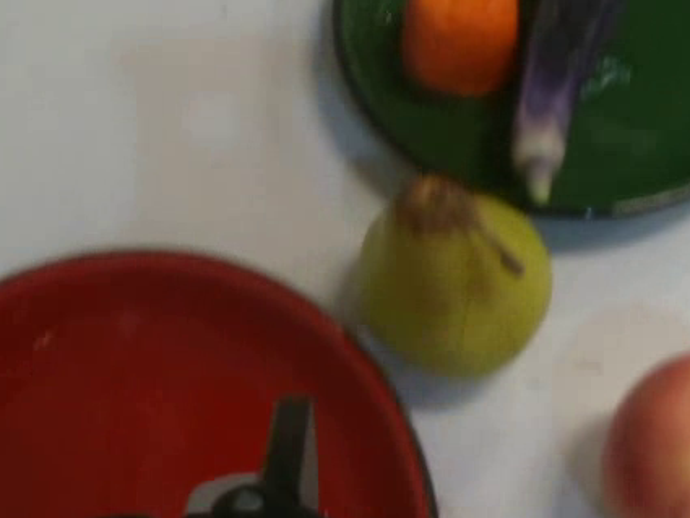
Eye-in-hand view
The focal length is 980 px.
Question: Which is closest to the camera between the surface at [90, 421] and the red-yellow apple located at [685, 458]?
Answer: red-yellow apple located at [685, 458]

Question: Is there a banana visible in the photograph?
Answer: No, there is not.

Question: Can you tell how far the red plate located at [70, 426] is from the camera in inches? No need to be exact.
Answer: 16

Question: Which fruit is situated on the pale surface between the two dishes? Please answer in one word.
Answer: Pear

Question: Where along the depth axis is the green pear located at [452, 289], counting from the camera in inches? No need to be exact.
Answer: 14

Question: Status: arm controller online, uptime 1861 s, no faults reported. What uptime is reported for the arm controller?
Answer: The reported uptime is 1861 s.

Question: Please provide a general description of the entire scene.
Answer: A yellowish-green pear stands on a pale surface between a red dish and a dark green dish. The green dish holds an orange item and an elongated purple item, and a reddish round fruit is partly visible at the right edge. Part of a dark gripper appears over the red dish at the bottom.

